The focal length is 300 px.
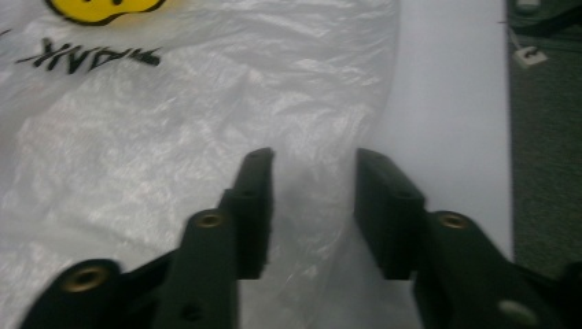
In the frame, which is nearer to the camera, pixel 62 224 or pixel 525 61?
pixel 62 224

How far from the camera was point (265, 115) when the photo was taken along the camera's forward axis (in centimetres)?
13.3

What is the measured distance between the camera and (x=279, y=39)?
0.167m

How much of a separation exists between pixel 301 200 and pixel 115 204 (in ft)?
0.238

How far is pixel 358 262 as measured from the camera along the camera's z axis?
0.308 feet

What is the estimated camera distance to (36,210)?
0.118 meters

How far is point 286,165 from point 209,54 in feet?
0.305

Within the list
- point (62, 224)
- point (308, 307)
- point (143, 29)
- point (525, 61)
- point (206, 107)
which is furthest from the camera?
point (525, 61)

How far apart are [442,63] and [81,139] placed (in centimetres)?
18.1

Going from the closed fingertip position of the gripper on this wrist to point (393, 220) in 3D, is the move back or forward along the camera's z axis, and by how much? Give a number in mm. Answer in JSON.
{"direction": "back", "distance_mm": 39}

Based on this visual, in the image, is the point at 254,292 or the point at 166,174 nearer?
the point at 254,292

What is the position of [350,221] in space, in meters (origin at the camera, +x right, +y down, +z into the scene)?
(0.020, 0.019, 0.098)

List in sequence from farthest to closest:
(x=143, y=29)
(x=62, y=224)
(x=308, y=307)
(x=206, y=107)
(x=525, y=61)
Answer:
(x=525, y=61), (x=143, y=29), (x=206, y=107), (x=62, y=224), (x=308, y=307)

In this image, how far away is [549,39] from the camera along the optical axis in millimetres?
1082

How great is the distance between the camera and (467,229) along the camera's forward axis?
0.066m

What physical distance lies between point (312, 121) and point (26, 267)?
0.376 ft

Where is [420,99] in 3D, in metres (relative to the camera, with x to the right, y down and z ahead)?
(0.060, -0.030, 0.137)

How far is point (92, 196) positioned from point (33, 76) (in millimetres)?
117

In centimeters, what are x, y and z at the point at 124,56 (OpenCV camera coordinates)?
(-9.9, -6.4, 17.6)

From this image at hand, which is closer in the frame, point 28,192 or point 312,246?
point 312,246

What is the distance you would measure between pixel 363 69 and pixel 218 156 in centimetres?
8.2

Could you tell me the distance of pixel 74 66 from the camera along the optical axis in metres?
0.179

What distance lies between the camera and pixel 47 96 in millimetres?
168

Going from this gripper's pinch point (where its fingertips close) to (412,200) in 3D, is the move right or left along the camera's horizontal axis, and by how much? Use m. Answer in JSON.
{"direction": "right", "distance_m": 0.021}

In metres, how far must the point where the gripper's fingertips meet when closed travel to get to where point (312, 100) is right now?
0.044

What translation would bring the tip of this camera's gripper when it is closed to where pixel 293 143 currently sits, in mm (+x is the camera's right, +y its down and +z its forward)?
(-8, -15, 8)

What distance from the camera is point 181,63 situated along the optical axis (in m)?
0.166
